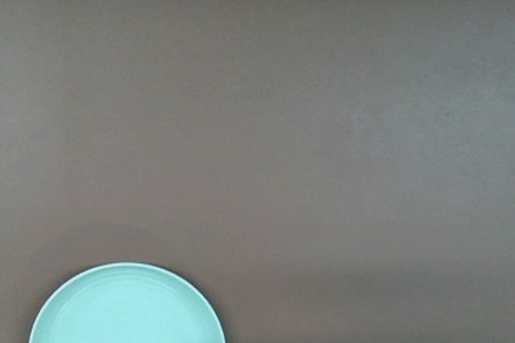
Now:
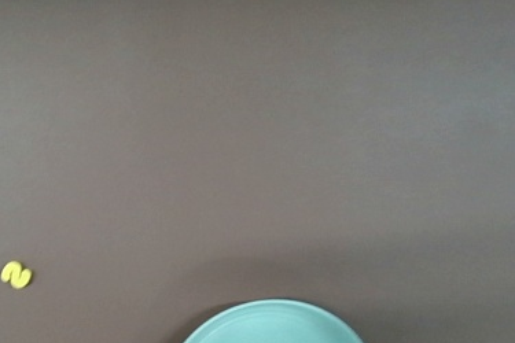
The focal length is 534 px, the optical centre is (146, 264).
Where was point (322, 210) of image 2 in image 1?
[190, 187]
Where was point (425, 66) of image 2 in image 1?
[292, 66]
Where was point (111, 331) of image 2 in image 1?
out of view
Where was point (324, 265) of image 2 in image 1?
[190, 238]
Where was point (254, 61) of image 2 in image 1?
[138, 45]
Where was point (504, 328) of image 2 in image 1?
[349, 311]
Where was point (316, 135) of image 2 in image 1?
[190, 118]
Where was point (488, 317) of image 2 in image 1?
[335, 300]
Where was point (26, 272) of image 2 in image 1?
out of view
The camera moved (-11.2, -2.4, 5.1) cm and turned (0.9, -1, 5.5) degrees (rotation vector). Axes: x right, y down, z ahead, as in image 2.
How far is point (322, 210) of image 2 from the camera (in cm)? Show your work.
Same point in image 1: (190, 187)
Lens distortion: small
Without the rotation = (190, 187) rotated by (-0.9, 1, -5.5) degrees = (192, 191)
Disparity in x = 192 − 322 = -130 px
Pixels from centre = 192 − 146 = 46 px
Depth = (focal length × move right − pixels from centre × move ahead) ÷ disparity = (534 × (-11.2) − 46 × 5.1) ÷ (-130) = (-5980.8 − 234.6) ÷ (-130) = -6215.4 ÷ (-130) = 47.8 cm
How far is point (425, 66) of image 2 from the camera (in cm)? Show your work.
Same point in image 1: (292, 66)
Lens distortion: small
Without the rotation = (292, 66) rotated by (-0.9, 1, -5.5) degrees = (282, 61)
Disparity in x = 282 − 425 = -143 px
Pixels from centre = 282 − 146 = 136 px
Depth = (focal length × move right − pixels from centre × move ahead) ÷ disparity = (534 × (-11.2) − 136 × 5.1) ÷ (-143) = (-5980.8 − 693.6) ÷ (-143) = -6674.4 ÷ (-143) = 46.7 cm
